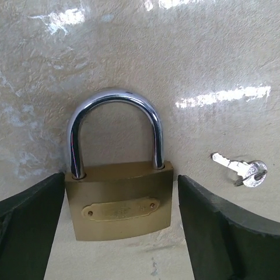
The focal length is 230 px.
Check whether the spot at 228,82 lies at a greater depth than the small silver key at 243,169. nope
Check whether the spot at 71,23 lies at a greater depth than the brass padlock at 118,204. nope
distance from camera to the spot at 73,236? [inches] Somewhere near 6.8 inches.
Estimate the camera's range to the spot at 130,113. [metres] Around 0.134 metres.
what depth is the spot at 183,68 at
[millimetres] Roughly 125 millimetres from the viewpoint.
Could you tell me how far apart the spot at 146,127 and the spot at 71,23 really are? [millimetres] That's roughly 68 millimetres.
